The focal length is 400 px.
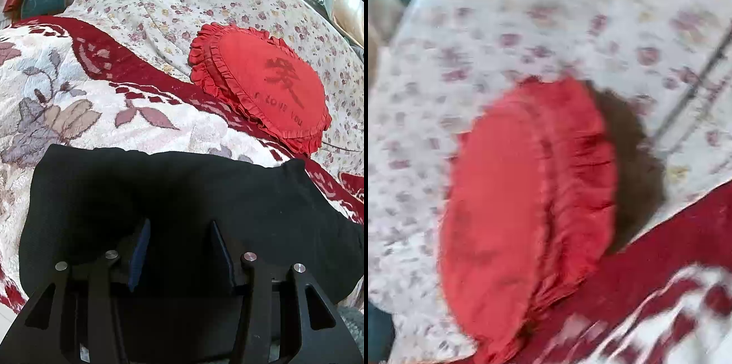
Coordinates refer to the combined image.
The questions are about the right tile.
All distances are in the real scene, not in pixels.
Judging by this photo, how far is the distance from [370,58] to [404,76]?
0.316 meters

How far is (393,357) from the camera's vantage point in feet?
3.305

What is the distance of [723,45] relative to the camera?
40.8 centimetres

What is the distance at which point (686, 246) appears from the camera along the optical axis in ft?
0.887

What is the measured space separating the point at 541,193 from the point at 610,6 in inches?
10.97

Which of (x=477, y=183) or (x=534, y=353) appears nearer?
(x=534, y=353)

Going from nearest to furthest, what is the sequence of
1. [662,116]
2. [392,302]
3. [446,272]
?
1. [662,116]
2. [446,272]
3. [392,302]

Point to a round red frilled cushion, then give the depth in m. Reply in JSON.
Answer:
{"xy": [531, 218], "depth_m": 0.458}

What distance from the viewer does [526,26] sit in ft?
1.897

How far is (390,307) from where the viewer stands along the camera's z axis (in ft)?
3.562

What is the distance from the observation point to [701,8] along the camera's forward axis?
42.0 centimetres

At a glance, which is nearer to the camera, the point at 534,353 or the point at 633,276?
the point at 633,276

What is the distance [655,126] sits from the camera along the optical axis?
47.2cm

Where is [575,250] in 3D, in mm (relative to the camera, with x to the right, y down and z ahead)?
(29, 75, 438)

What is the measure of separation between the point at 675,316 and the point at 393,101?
2.408ft

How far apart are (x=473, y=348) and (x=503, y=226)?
35.3cm

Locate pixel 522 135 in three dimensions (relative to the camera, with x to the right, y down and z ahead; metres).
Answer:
(-0.035, -0.058, 0.492)

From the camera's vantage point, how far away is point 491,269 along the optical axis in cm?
49.2
